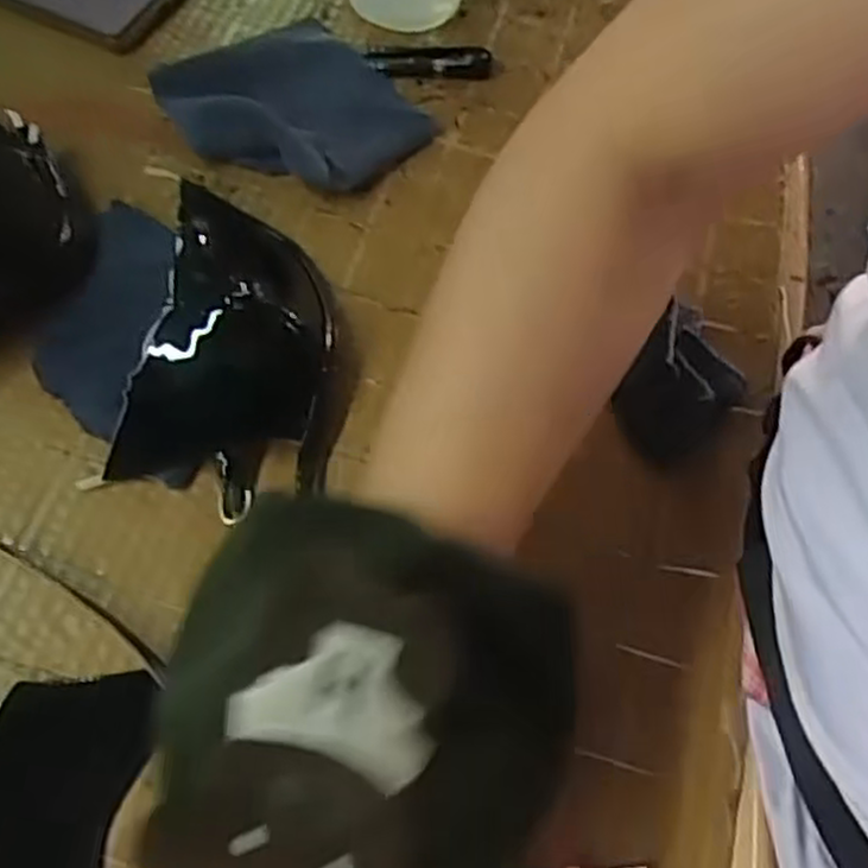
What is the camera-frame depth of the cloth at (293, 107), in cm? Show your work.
Edges: (163, 113), (427, 113)
Physical size across the view ≈ 13.7 cm
Apparent size = 427 - 163 = 264 px
Focal length ≈ 890 px
Distance = focal length × physical size / apparent size = 890 × 13.7 / 264 = 46.2 cm
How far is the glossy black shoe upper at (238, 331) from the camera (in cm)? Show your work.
Edges: (296, 242), (222, 518)
Physical size across the view ≈ 12.2 cm
Apparent size = √((296 - 222)² + (518 - 242)²) = 286 px
Distance = focal length × physical size / apparent size = 890 × 12.2 / 286 = 38.0 cm
